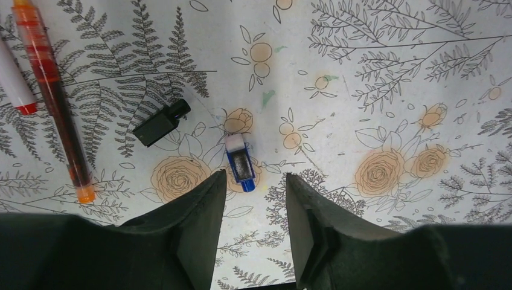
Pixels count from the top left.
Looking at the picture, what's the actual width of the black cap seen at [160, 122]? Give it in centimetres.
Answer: 1.3 centimetres.
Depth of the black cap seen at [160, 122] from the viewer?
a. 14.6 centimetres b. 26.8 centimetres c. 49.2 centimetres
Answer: a
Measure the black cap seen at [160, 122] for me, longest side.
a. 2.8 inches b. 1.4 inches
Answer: b
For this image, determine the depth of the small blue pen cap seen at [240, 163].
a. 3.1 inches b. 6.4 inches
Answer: b
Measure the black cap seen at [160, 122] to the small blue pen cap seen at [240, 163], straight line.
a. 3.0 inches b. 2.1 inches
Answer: b
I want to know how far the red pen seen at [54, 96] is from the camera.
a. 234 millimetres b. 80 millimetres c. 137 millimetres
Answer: c
